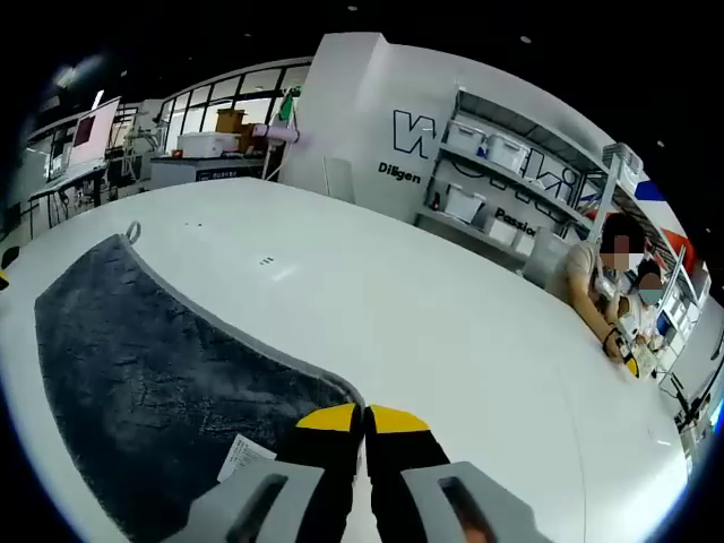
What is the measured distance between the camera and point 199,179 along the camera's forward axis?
1.65 meters

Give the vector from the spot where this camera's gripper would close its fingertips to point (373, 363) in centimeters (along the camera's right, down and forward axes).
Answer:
(0.0, 1.4, 9.3)

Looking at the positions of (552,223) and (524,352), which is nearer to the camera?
(524,352)

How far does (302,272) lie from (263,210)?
312 mm

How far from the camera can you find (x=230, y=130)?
6.387 ft

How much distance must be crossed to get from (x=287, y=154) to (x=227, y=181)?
1923 mm

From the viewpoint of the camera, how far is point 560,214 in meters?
1.80

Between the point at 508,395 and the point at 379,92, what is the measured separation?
2.80 m

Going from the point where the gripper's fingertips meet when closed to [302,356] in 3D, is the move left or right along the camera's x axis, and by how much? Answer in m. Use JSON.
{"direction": "left", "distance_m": 0.064}

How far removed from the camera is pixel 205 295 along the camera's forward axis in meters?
0.23

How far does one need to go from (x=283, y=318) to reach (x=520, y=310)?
482mm

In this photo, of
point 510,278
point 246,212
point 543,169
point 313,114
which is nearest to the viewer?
point 246,212

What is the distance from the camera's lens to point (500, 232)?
1.71m

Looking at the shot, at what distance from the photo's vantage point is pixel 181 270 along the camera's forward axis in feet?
0.82

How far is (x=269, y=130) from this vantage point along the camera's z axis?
1.71 metres

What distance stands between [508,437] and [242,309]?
0.30 metres

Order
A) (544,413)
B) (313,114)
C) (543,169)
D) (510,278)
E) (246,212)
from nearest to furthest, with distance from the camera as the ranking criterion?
(544,413)
(246,212)
(510,278)
(543,169)
(313,114)

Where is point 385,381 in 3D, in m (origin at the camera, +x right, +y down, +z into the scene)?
(0.021, 0.082, 0.204)

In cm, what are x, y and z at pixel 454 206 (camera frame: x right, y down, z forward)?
(77.8, -71.2, 183.5)

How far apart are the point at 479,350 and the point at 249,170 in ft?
8.78

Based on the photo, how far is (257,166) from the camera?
2.19m

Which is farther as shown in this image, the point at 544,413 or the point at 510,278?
the point at 510,278

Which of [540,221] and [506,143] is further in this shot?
[540,221]

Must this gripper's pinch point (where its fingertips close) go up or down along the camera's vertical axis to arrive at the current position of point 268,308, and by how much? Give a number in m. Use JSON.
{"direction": "up", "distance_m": 0.036}

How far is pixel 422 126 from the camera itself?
6.502 ft

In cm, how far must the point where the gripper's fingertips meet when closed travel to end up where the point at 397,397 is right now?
7.6

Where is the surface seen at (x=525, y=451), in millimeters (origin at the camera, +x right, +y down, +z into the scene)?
(158, 157, 151)
